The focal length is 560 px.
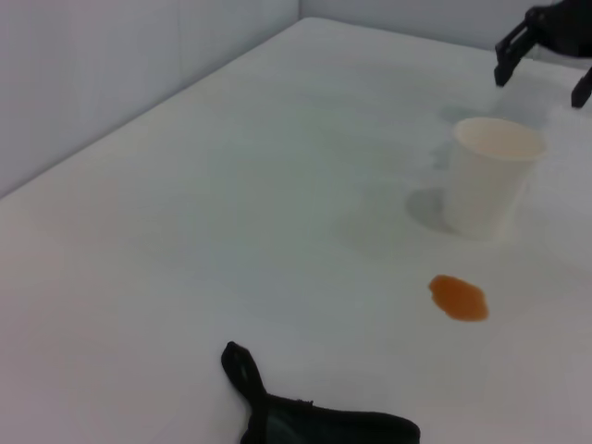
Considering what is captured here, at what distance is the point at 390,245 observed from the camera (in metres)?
0.444

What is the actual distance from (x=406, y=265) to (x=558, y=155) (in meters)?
0.278

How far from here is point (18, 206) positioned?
0.438 metres

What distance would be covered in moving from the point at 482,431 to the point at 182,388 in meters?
0.168

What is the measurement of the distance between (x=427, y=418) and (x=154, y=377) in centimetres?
15.5

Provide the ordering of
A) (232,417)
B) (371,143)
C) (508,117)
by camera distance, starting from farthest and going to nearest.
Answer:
(508,117) > (371,143) > (232,417)

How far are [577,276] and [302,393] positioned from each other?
0.247 metres

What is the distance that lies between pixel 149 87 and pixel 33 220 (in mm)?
224

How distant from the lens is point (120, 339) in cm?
34.2

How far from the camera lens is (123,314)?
358mm

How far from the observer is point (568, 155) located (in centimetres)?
59.9

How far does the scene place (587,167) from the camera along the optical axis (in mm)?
581

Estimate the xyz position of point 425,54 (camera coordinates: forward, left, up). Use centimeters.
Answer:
(83.4, -19.9, 25.1)

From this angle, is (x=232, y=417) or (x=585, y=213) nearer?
(x=232, y=417)

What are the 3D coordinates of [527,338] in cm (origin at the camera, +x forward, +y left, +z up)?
(37.6, -15.7, -7.5)

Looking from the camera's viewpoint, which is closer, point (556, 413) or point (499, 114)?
point (556, 413)

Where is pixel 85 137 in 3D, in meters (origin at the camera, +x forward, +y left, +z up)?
(0.524, 0.188, 0.081)

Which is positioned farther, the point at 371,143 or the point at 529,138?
the point at 371,143

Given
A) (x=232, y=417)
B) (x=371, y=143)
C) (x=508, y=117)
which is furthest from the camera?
(x=508, y=117)

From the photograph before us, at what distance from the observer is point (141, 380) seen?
319 millimetres

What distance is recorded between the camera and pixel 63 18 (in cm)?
45.6

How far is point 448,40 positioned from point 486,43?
0.183 ft

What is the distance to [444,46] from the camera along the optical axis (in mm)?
867
